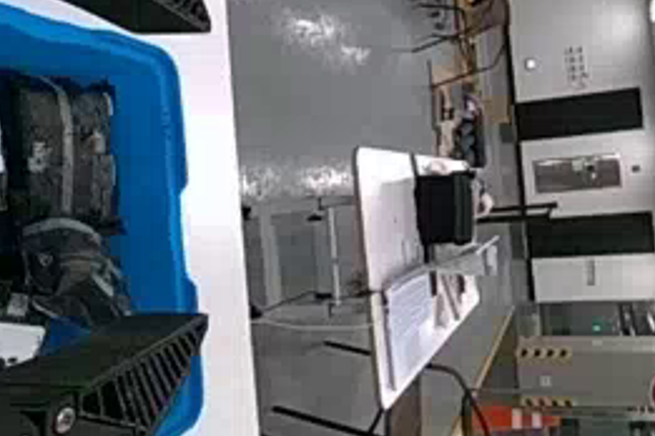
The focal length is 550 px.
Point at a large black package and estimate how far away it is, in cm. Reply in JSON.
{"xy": [56, 114], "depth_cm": 40.0}
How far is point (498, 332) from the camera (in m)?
7.353
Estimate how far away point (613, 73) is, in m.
9.288
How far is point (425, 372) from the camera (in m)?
4.260
